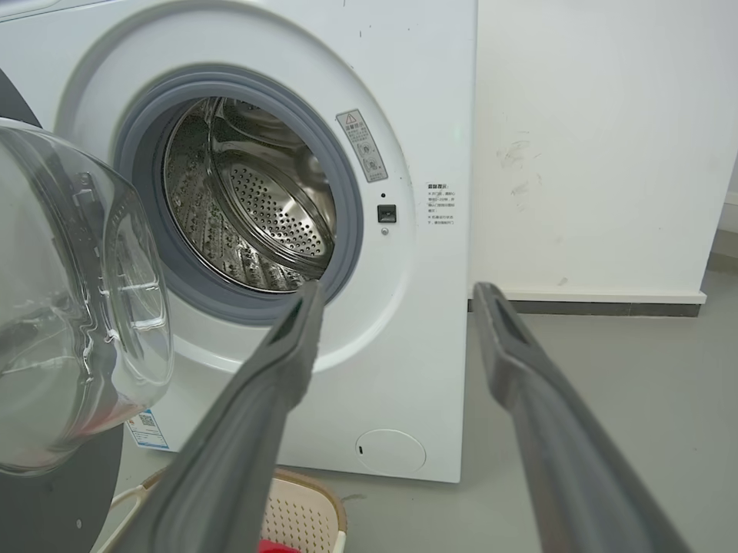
the surface at [691, 134] depth estimate ... 83.4 cm
the surface at [24, 31]-the surface at [717, 111] closer to camera ... The surface at [24, 31]
Distance (the surface at [548, 325], the surface at [291, 468]) ... 76.8 cm
closer: the surface at [423, 102] or the surface at [548, 325] ... The surface at [423, 102]
the surface at [324, 439] camera distance ... 62.7 cm
